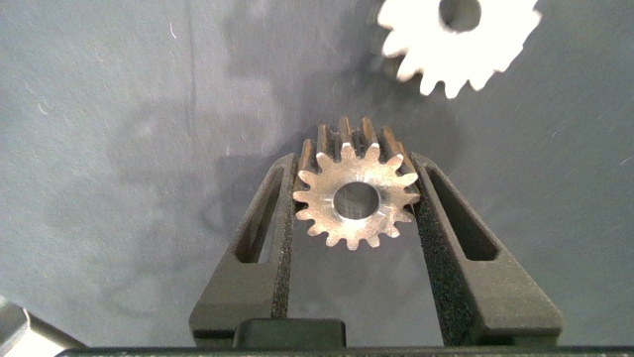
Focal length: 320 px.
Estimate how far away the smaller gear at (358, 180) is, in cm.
11.3
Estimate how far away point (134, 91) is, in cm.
13.5
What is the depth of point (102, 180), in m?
0.15
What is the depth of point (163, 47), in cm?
12.8
